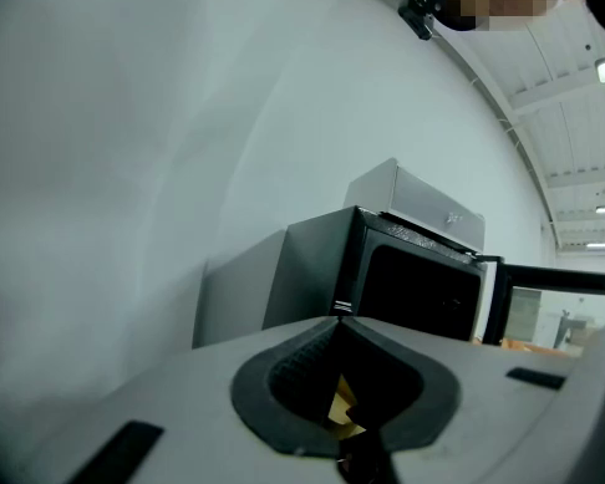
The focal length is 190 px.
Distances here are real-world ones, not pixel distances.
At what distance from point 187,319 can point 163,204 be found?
0.865ft

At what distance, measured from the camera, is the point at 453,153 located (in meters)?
0.76

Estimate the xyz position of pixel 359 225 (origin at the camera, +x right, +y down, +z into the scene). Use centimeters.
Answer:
(6.0, -1.7, 19.3)

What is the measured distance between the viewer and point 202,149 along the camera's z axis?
40.4 centimetres

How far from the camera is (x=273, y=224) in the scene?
1.694ft

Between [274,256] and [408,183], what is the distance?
0.40m

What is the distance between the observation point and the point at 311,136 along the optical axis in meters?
0.53

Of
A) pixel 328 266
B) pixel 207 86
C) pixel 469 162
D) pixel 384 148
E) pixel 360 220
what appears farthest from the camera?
pixel 469 162

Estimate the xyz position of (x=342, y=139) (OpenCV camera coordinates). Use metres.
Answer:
(0.128, -0.343, 0.562)

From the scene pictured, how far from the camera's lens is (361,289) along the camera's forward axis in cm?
19.1

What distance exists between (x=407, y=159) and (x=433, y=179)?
18.7 cm

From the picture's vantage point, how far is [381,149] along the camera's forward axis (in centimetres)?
60.9

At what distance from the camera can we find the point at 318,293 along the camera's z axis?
0.736ft

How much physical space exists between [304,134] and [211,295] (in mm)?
528

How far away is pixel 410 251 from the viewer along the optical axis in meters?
0.21

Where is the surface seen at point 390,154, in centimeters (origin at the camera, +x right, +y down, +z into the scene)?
(33.2, -33.5, 62.1)

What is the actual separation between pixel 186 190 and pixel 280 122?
1.077 ft

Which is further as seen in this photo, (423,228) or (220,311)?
(220,311)

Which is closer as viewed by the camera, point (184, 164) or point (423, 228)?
point (423, 228)

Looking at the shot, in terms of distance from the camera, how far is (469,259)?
0.27 meters

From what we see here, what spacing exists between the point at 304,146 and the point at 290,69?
11.85 inches

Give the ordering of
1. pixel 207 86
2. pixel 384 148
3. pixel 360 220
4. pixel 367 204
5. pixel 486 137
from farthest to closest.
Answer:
pixel 486 137 > pixel 384 148 > pixel 207 86 > pixel 367 204 > pixel 360 220
